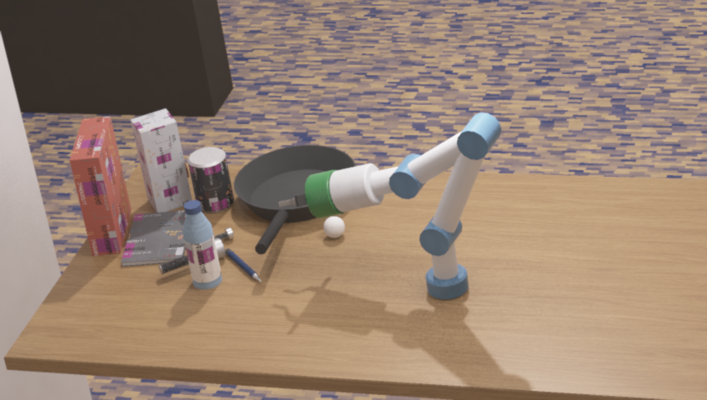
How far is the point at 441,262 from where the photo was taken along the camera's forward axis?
3511 millimetres

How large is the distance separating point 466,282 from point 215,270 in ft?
1.526

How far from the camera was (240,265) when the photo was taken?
370.7 centimetres

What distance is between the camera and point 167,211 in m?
3.924

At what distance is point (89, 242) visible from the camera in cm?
380.3

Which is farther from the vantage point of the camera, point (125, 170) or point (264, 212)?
point (125, 170)

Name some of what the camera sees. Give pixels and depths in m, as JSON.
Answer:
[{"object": "pan", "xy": [284, 183], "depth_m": 3.948}, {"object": "book", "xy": [155, 238], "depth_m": 3.825}]

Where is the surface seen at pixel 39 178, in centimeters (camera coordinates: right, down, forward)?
(-90.6, -6.1, 581.2)

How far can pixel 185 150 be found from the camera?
5.840 meters

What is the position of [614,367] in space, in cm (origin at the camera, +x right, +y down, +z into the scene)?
(42.8, 27.6, 330.6)

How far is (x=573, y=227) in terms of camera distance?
12.081 feet

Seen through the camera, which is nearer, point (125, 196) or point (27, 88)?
point (125, 196)

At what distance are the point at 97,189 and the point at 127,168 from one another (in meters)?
2.061

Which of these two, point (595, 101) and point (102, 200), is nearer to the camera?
point (102, 200)

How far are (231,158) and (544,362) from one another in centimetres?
254.0

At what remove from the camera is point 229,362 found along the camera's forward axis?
3.462 meters

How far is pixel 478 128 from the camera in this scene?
3327 millimetres

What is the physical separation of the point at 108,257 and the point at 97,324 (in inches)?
8.70
